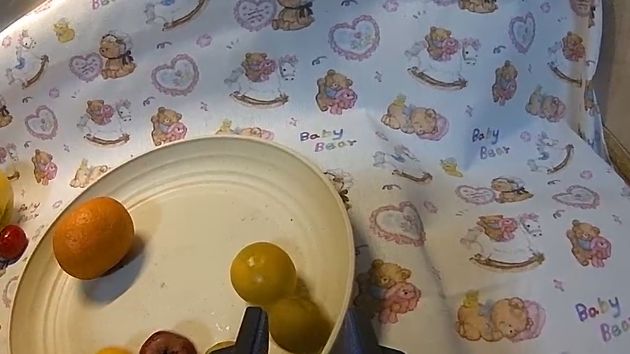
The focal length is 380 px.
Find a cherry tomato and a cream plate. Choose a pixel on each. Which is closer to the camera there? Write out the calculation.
Cherry tomato: pixel (263, 273), depth ≈ 16.0 cm
Cream plate: pixel (198, 198), depth ≈ 22.8 cm
Comparison: 16.0 < 22.8
Closer: cherry tomato
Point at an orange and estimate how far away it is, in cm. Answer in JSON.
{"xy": [95, 234], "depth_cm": 17.6}
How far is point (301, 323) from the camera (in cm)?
13.8
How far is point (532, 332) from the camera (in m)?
0.154
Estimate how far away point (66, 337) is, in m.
0.178
